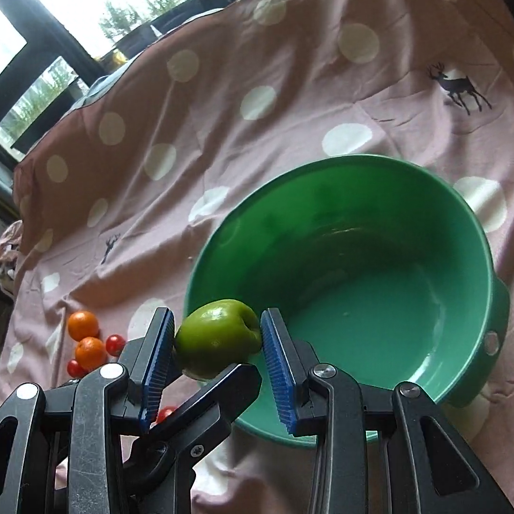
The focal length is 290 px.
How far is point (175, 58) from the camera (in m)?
0.49
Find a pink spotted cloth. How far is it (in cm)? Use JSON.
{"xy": [311, 67], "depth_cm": 39.8}
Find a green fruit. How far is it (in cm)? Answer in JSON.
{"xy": [221, 334], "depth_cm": 10.8}
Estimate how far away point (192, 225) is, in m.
0.34
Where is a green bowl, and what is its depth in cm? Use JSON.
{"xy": [371, 256], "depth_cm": 22.9}
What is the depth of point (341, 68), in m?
0.37
